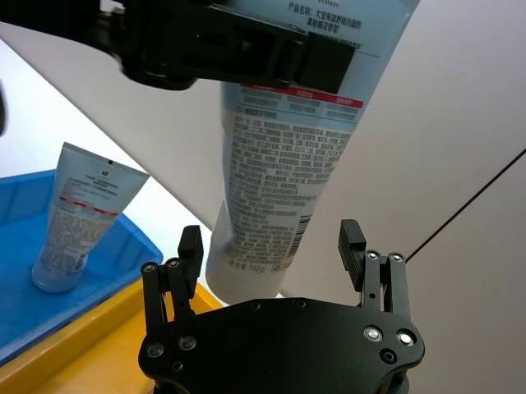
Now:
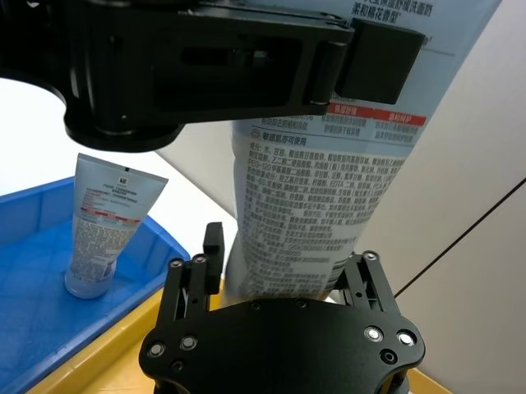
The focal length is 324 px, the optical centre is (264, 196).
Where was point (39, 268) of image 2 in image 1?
[6, 260]
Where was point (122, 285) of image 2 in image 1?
[90, 282]
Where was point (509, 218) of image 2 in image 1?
[460, 235]
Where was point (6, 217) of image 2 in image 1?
out of view
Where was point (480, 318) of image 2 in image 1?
[432, 327]
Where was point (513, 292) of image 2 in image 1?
[461, 303]
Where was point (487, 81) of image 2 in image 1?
[443, 111]
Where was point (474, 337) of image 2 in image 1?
[427, 346]
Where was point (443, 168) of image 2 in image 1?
[404, 186]
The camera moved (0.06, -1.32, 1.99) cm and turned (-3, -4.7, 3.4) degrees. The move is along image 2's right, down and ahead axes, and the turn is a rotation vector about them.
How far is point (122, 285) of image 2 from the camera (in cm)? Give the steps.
Match in image 1: (90, 282)
Lens distortion: small
With the camera's turn undone = (90, 282) rotated by (3, 4.7, -3.4) degrees = (129, 270)
Shift in y = 270 − 285 = -15 px
Pixels from centre = 270 − 196 = 74 px
Depth = (focal length × move down − pixels from centre × move ahead) / shift = (324 × (-1.32) − 74 × 1.99) / (-15) = (-427.68 − 147.26) / (-15) = -574.94 / (-15) = 38.3 cm
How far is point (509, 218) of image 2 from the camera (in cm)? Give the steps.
Match in image 1: (460, 235)
Lens distortion: small
With the camera's turn undone = (460, 235) rotated by (3, 4.7, -3.4) degrees = (499, 206)
Shift in y = 206 − 218 = -12 px
Pixels from centre = 206 − 196 = 10 px
Depth = (focal length × move down − pixels from centre × move ahead) / shift = (324 × (-1.32) − 10 × 1.99) / (-12) = (-427.68 − 19.9) / (-12) = -447.58 / (-12) = 37.3 cm
